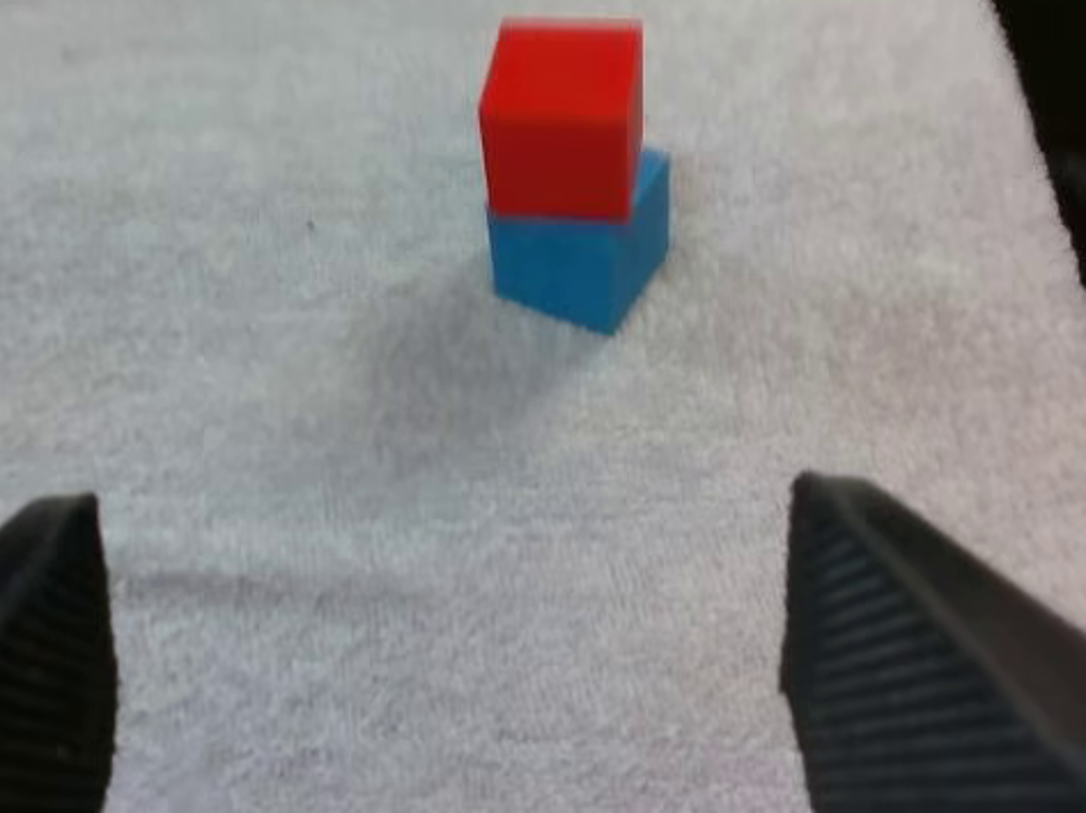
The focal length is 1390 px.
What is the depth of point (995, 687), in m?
0.08
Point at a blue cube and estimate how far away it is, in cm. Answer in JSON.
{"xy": [577, 272], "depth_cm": 39.1}
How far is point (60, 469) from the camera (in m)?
0.39
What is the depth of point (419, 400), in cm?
39.4
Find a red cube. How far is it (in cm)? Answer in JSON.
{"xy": [563, 88], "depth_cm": 36.4}
